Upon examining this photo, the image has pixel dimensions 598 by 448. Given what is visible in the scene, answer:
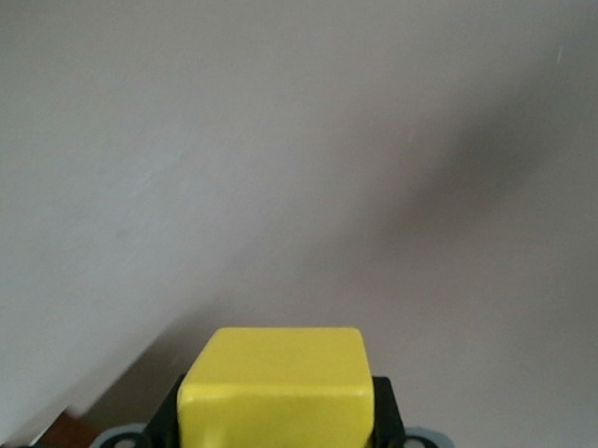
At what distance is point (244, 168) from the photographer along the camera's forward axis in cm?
40.9

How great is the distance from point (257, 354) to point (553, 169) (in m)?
0.345

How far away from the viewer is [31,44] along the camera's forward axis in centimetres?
39.6

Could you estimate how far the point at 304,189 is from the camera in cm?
41.0

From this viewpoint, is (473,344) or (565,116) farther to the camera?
(473,344)

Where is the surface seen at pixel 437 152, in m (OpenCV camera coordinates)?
(0.112, -0.058, 0.400)

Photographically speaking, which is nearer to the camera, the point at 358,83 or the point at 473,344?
the point at 358,83

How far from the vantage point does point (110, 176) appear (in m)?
0.414

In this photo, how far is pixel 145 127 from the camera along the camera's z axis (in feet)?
1.331

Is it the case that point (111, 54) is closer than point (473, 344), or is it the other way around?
point (111, 54)

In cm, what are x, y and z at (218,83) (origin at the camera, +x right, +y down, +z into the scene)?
(-6.3, -11.1, 39.7)

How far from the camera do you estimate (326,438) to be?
124 millimetres

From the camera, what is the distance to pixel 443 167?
0.402 m

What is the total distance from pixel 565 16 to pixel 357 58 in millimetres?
164

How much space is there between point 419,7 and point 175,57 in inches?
7.62

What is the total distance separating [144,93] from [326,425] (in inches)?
13.47

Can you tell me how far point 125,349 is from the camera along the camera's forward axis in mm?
442

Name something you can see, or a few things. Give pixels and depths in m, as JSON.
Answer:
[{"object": "yellow block", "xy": [278, 421], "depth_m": 0.123}]
